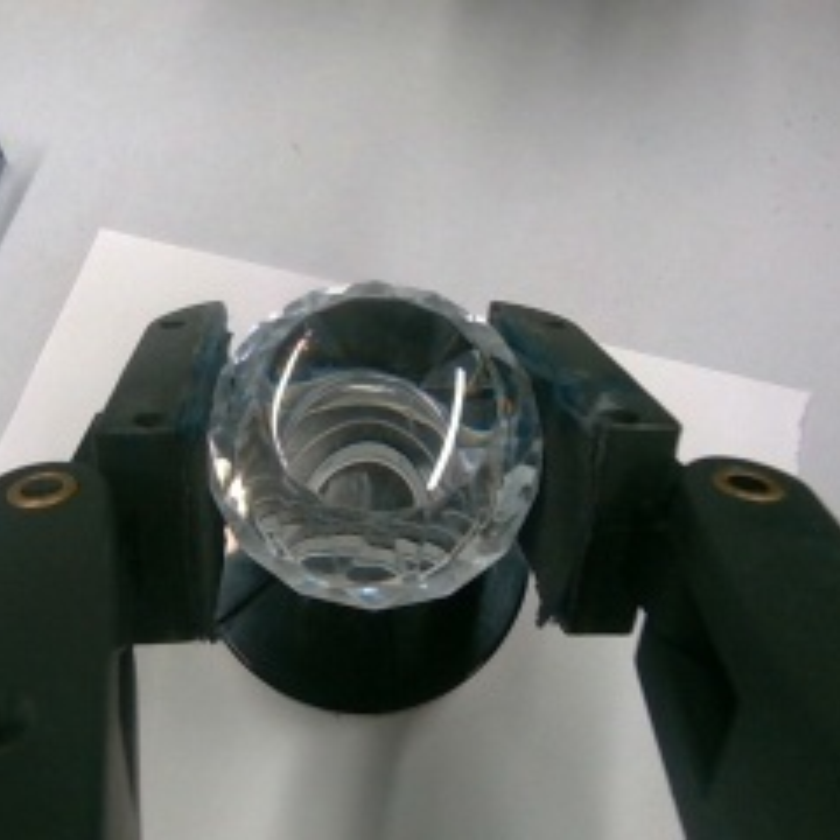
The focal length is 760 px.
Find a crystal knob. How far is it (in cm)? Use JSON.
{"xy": [372, 414], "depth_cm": 9.2}
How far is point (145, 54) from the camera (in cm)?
18.3
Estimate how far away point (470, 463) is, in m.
0.088
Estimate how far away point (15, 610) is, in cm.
6.1
